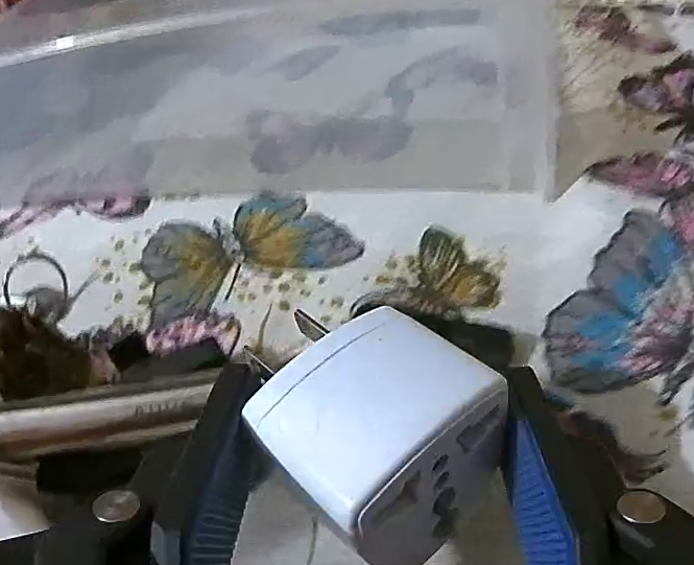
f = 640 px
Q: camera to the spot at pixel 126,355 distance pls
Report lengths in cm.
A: 17.7
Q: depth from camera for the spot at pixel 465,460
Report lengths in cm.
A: 10.2
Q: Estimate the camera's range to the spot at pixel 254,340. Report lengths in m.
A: 0.182
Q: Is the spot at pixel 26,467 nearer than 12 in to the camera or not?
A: yes
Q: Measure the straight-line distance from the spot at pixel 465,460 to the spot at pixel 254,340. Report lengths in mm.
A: 93
